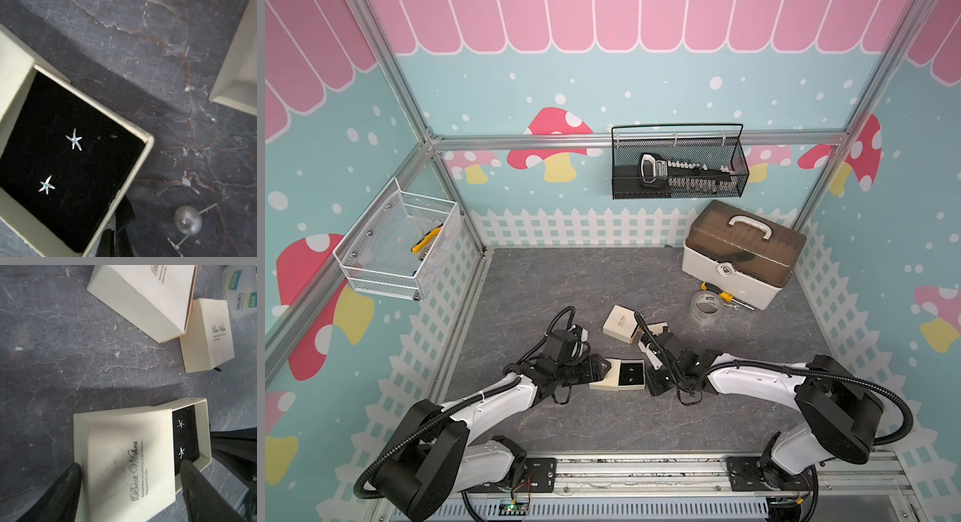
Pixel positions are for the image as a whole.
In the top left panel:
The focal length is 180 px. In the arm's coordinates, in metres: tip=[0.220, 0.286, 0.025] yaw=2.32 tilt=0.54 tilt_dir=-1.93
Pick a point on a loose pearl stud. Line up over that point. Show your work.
Loose pearl stud: pixel (188, 222)
Going straight down, the gripper lands at: (119, 230)
Offset right in the picture ~ 0.038 m
Offset up in the picture ~ 0.013 m
Picture right, in the arm's axes = (cos(yaw), sin(yaw)) = (cos(2.32), sin(2.32)) = (-0.681, 0.732)
Picture up, in the arm's axes = (-sin(yaw), cos(yaw)) = (-0.732, -0.681)
Move = offset right * picture right + offset up * picture up = 0.038 * (-0.681, 0.732) + 0.013 * (-0.732, -0.681) = (-0.035, 0.019) m
Goal = tip + move = (0.220, 0.286) + (-0.035, 0.019) = (0.185, 0.305) m
Length of the move = sqrt((-0.035)**2 + 0.019**2) = 0.040 m
Lined up before moving (within 0.02 m)? 0.040 >= 0.02, so no
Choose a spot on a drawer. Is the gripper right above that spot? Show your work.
Drawer: pixel (18, 216)
Going straight down, the gripper lands at: (119, 230)
Offset right in the picture ~ -0.064 m
Offset up in the picture ~ 0.006 m
Picture right, in the arm's axes = (cos(yaw), sin(yaw)) = (cos(2.32), sin(2.32)) = (-0.681, 0.732)
Picture up, in the arm's axes = (-sin(yaw), cos(yaw)) = (-0.732, -0.681)
Move = offset right * picture right + offset up * picture up = -0.064 * (-0.681, 0.732) + 0.006 * (-0.732, -0.681) = (0.039, -0.051) m
Goal = tip + move = (0.220, 0.286) + (0.039, -0.051) = (0.259, 0.235) m
Length of the move = sqrt(0.039**2 + (-0.051)**2) = 0.064 m
Lined up (within 0.02 m)? 0.064 >= 0.02, so no
